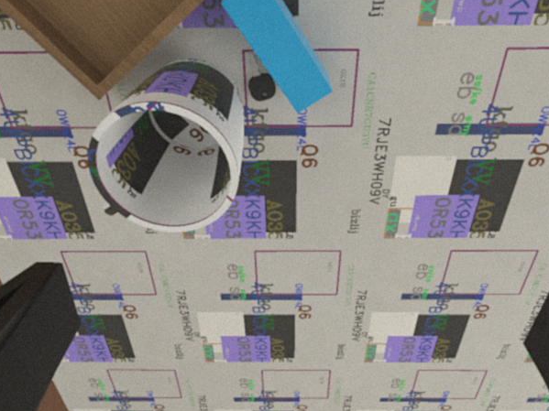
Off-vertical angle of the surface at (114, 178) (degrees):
1
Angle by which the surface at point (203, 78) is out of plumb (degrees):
4
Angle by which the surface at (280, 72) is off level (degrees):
0
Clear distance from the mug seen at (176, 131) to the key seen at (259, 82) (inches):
0.3
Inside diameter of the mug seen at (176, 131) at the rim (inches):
3.3
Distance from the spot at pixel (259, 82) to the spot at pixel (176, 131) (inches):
3.3
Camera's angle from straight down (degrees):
34
